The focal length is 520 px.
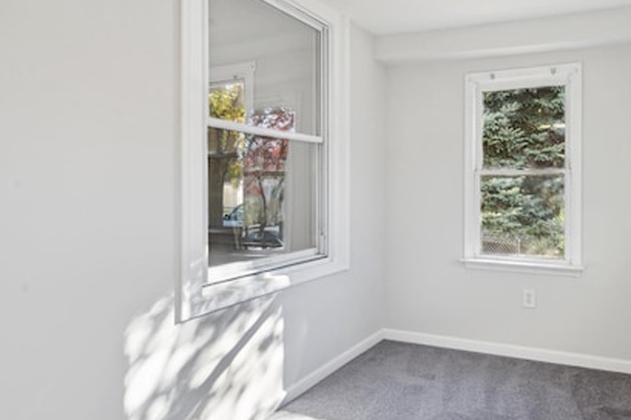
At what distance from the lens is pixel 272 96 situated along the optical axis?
10.2 feet

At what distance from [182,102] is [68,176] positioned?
0.63 metres

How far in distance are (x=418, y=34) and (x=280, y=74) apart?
4.71 feet

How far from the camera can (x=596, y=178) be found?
11.7 feet

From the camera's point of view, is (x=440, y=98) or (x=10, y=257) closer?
(x=10, y=257)

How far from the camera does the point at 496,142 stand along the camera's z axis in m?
4.00

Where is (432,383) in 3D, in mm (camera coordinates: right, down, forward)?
(797, 1168, 3444)

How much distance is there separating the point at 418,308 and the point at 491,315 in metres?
0.61

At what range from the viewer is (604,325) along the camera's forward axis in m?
3.57

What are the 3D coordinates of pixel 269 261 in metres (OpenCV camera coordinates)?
(-0.27, 0.31, 3.18)

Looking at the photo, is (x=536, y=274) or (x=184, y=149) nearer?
(x=184, y=149)

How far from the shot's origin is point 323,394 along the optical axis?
335 centimetres

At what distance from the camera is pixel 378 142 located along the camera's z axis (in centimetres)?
427

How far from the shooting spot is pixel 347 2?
345cm

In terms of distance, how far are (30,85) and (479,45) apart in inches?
119

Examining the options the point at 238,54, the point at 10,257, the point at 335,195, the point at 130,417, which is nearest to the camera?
the point at 10,257

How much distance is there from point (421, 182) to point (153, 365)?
266cm

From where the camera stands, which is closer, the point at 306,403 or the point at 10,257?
the point at 10,257

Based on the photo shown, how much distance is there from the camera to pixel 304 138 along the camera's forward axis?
135 inches

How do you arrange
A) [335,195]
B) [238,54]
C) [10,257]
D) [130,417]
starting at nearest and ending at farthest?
[10,257], [130,417], [238,54], [335,195]

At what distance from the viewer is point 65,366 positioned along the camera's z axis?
201 cm

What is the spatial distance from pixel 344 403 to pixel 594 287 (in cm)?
200

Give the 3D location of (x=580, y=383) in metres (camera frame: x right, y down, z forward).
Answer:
(1.79, 1.17, 3.33)
